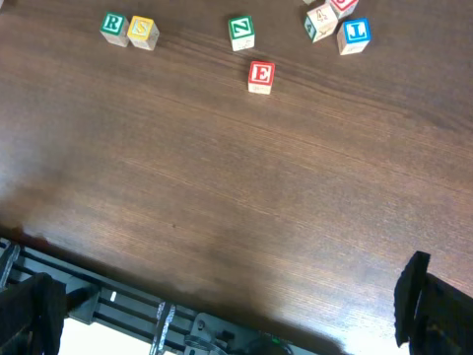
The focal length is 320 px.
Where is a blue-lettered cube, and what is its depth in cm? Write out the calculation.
Position in the image: (353, 35)
Edges: (351, 21), (356, 52)
Size in pixels = sqrt((356 - 351)**2 + (52 - 21)**2) = 31 px
True size ~ 3.9 cm
Depth = focal length * true size / size in pixels = 320 * 3.9 / 31 = 40.3 cm
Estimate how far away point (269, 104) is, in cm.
43.8
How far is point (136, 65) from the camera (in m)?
0.47
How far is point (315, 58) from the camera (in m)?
0.44
